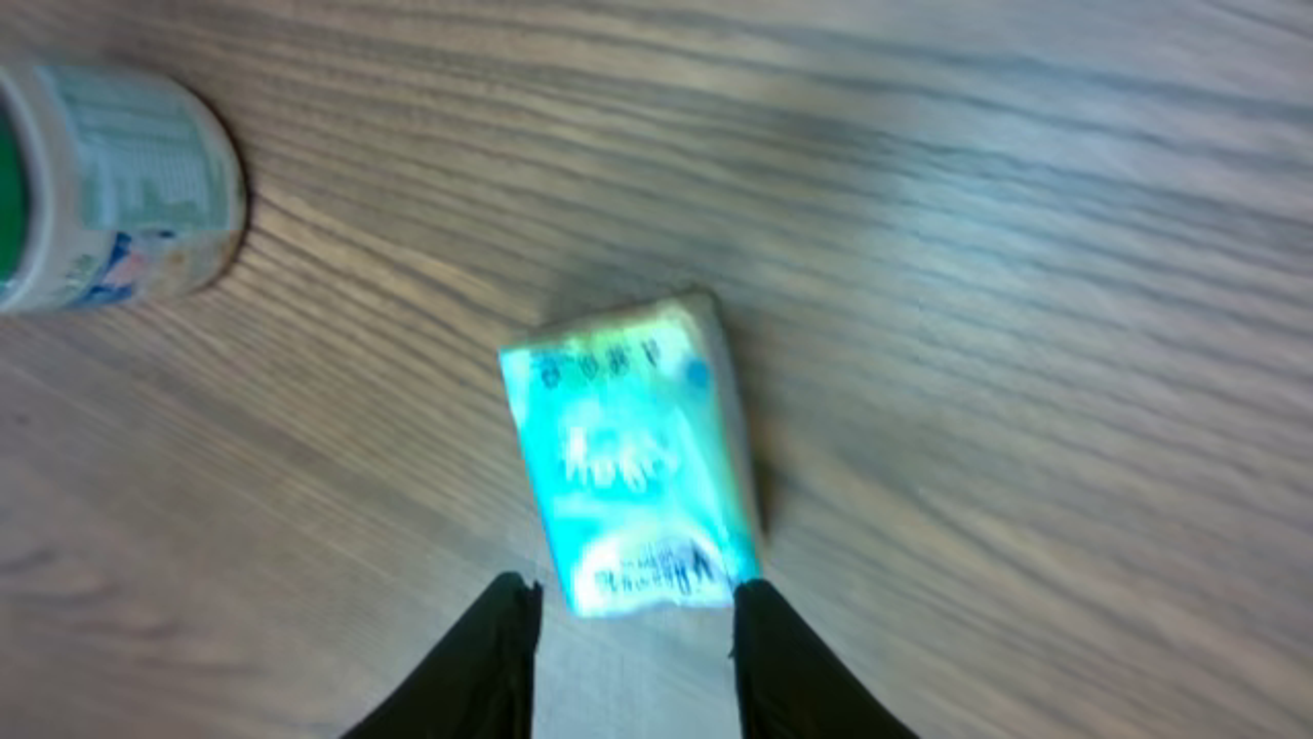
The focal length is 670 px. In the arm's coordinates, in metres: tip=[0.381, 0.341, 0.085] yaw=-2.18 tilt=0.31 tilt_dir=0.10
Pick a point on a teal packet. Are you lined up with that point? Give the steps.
Teal packet: at (622, 393)
Where the gripper would land: (704, 470)
Error right in the image ≈ -0.019 m
Error up in the image ≈ 0.017 m
Image right, in the arm's axes = (cos(yaw), sin(yaw)) = (cos(-2.18), sin(-2.18)) = (-0.572, -0.820)
Image up, in the arm's axes = (-sin(yaw), cos(yaw)) = (0.820, -0.572)
Move = error right × image right + error up × image up = -0.019 × (-0.572, -0.820) + 0.017 × (0.820, -0.572) = (0.025, 0.006) m
New position = tip + move = (0.381, 0.341) + (0.025, 0.006) = (0.406, 0.347) m
Distance to move = √(0.025² + 0.006²) = 0.026 m
Lined up (within 0.02 m)? 0.026 ≥ 0.02, so no
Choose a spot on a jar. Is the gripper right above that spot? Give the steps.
Jar: at (120, 171)
Where the gripper would land: (704, 470)
Error right in the image ≈ -0.141 m
Error up in the image ≈ 0.067 m
Image right, in the arm's axes = (cos(yaw), sin(yaw)) = (cos(-2.18), sin(-2.18)) = (-0.572, -0.820)
Image up, in the arm's axes = (-sin(yaw), cos(yaw)) = (0.820, -0.572)
Move = error right × image right + error up × image up = -0.141 × (-0.572, -0.820) + 0.067 × (0.820, -0.572) = (0.136, 0.077) m
New position = tip + move = (0.381, 0.341) + (0.136, 0.077) = (0.517, 0.418) m
Distance to move = √(0.136² + 0.077²) = 0.156 m
Lined up (within 0.02 m)? 0.156 ≥ 0.02, so no
